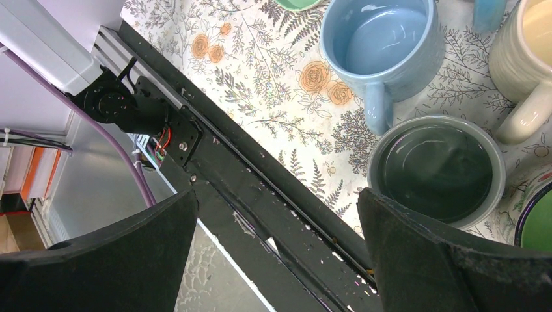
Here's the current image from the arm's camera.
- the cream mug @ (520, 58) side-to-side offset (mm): 163 right
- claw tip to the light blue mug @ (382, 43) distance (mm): 237
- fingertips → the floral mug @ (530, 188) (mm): 156
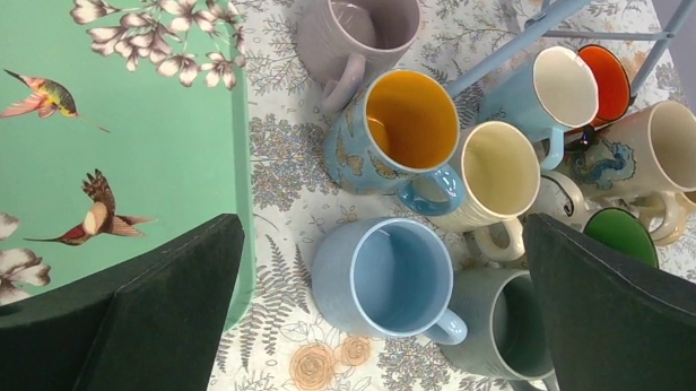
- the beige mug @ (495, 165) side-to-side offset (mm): 105 right
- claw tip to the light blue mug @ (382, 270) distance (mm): 322
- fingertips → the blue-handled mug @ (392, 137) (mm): 327
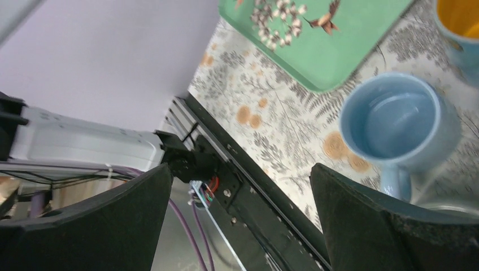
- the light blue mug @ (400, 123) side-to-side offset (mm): 196 right
